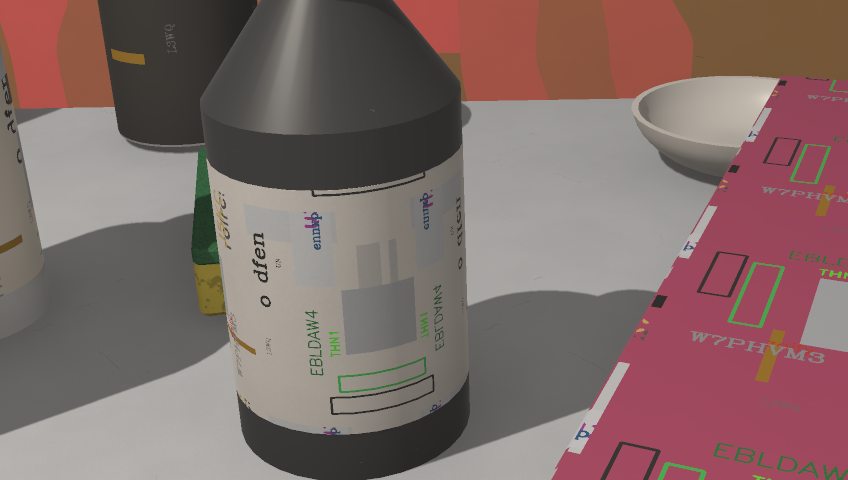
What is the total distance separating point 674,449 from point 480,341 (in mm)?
158

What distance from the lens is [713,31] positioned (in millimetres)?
806

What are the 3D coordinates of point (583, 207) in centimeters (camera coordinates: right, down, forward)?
(6.5, -1.3, 46.6)

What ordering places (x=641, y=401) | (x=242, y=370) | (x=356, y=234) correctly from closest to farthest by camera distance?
(x=641, y=401) < (x=356, y=234) < (x=242, y=370)

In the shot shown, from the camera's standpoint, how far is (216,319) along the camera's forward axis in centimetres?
39.2

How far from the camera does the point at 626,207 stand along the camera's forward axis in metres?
0.464

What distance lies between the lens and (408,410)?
0.303 meters

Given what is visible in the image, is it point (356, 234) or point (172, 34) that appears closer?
point (356, 234)

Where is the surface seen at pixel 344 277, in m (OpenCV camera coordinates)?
(-0.019, 0.009, 0.281)

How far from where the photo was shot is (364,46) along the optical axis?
0.892 ft

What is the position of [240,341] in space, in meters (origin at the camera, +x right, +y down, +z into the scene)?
(-0.049, 0.027, 0.305)

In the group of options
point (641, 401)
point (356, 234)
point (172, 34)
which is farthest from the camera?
point (172, 34)

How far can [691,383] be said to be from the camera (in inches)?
9.34

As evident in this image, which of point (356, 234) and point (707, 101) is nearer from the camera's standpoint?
point (356, 234)

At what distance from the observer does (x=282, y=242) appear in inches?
11.01

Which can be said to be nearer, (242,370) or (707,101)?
(242,370)

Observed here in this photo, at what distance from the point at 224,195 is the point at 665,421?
12.4cm

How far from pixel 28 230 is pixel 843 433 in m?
0.276

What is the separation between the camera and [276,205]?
276 millimetres

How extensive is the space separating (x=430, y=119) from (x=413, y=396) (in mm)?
75

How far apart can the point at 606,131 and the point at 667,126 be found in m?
0.034

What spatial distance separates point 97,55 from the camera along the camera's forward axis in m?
0.846
